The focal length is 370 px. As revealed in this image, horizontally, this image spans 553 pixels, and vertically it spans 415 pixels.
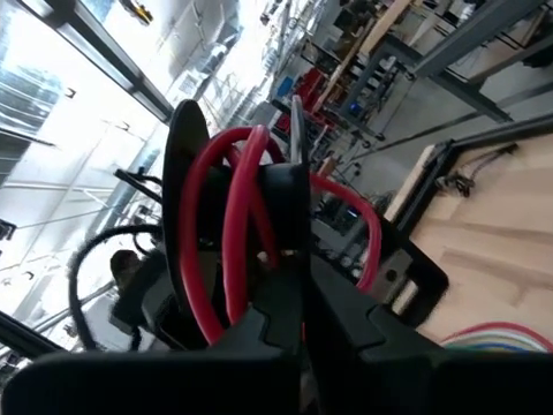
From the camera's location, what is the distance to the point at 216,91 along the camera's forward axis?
513.8 cm

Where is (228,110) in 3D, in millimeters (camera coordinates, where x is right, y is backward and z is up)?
(-668, -5171, 1358)

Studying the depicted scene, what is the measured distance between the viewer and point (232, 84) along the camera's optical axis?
5.17m

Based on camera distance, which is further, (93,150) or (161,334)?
(93,150)

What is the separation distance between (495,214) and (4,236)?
410.7cm

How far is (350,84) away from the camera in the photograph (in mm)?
4595

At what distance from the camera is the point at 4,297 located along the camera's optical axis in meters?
3.75

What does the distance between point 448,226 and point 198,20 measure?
4.62m

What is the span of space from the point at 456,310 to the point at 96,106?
12.788 ft

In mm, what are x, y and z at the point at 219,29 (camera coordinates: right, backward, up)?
(-774, -5002, 2416)

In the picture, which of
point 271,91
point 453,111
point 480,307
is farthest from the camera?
point 271,91

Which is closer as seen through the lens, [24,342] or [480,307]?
[480,307]

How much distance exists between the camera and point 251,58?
519.0cm

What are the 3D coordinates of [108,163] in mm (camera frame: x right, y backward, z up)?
(-2036, -4470, 540)

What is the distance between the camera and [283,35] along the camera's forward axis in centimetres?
524.4

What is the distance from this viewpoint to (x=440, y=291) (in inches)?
7.75

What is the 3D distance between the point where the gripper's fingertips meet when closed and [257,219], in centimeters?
2.0

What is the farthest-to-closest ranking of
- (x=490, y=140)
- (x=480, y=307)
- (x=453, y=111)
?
(x=453, y=111)
(x=490, y=140)
(x=480, y=307)

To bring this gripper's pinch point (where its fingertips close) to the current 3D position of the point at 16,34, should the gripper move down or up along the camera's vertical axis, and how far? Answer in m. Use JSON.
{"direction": "up", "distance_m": 1.016}

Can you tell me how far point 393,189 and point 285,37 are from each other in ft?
10.23

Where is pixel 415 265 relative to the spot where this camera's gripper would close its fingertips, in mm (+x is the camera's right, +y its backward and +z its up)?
(64, -85, -13)

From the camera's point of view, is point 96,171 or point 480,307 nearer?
point 480,307

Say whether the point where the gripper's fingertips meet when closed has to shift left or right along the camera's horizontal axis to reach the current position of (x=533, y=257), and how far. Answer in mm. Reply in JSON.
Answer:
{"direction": "right", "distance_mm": 265}

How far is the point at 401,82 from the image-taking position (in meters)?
4.87

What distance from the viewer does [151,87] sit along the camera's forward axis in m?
3.22

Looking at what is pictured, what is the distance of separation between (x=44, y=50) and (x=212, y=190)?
9.286ft
